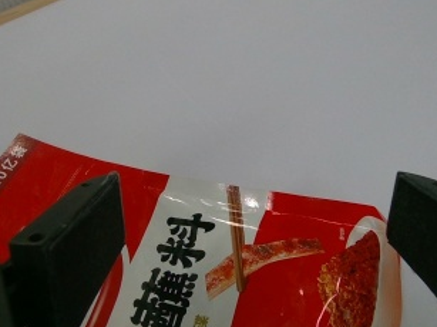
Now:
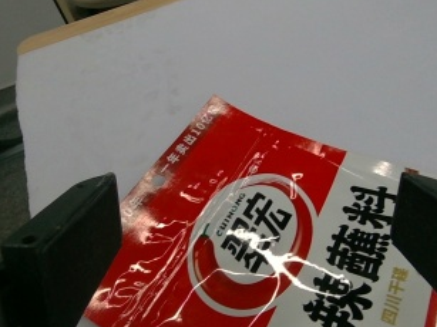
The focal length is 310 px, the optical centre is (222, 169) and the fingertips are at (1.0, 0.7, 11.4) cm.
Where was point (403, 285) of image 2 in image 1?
out of view
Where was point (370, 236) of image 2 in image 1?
[179, 279]
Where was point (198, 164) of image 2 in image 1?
out of view
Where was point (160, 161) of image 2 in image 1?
out of view
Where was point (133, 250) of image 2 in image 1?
out of view
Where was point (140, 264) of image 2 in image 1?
out of view
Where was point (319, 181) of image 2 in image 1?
[137, 217]
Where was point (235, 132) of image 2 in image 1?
[44, 175]
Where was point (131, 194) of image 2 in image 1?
out of view
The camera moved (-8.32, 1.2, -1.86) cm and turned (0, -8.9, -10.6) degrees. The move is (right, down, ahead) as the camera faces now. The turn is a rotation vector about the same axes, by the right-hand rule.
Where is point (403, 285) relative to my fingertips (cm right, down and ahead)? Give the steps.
Match in image 1: out of view, so can't triangulate
Depth by eye ≈ 14.2 cm
Right of the camera = (x − centre x) × depth ÷ focal length = (403 − 222) × 14.2 ÷ 310 = 8.3 cm
Down from the camera = (y − centre y) × depth ÷ focal length = (285 − 169) × 14.2 ÷ 310 = 5.3 cm
Offset = (right, down, depth) − fingertips = (8.3, 5.3, 14.2) − (1.0, 0.7, 11.4) = (7.3, 4.6, 2.8) cm
Would the fingertips close on that exact spot? no
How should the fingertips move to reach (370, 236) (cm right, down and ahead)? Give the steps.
Match in image 1: (179, 279)
Lens distortion: small
With the camera's turn undone = (179, 279) rotated by (0, 8.9, 10.6) degrees = (208, 272)
Disparity in x = 208 − 370 = -162 px
Pixels from centre = 208 − 222 = -14 px
Depth = (focal length × move right − pixels from centre × move ahead) ÷ disparity = (310 × (-8.32) − (-14) × (-1.86)) ÷ (-162) = (-2579.2 − 26.04) ÷ (-162) = -2605.24 ÷ (-162) = 16.1 cm
Right of the camera = (x − centre x) × depth ÷ focal length = (370 − 222) × 16.1 ÷ 310 = 7.7 cm
Down from the camera = (y − centre y) × depth ÷ focal length = (236 − 169) × 16.1 ÷ 310 = 3.5 cm
Offset = (right, down, depth) − fingertips = (7.7, 3.5, 16.1) − (1.0, 0.7, 11.4) = (6.7, 2.8, 4.7) cm
Would the fingertips close on that exact spot? no
